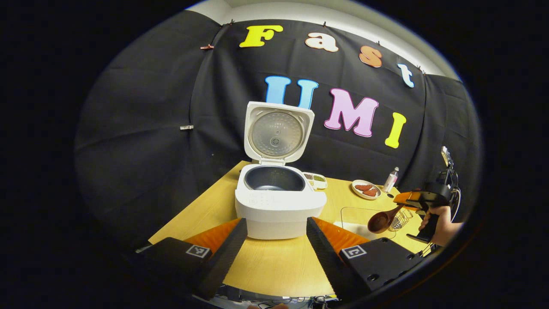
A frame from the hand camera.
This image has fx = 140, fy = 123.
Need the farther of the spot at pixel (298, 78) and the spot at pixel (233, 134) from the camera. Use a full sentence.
Ranking the spot at pixel (298, 78) and the spot at pixel (233, 134) by depth, the farther comes out as the spot at pixel (233, 134).
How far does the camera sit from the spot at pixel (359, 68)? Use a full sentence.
In this image, the depth of the spot at pixel (359, 68) is roughly 587 mm.
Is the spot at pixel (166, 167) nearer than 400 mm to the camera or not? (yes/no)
No
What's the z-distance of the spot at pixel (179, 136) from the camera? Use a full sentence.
The distance from the camera to the spot at pixel (179, 136) is 722 mm.
